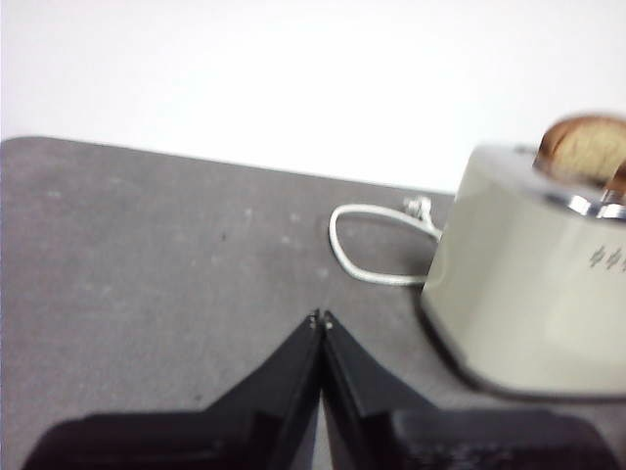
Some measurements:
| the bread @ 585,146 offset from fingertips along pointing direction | 0.275 m |
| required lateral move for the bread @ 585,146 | right |
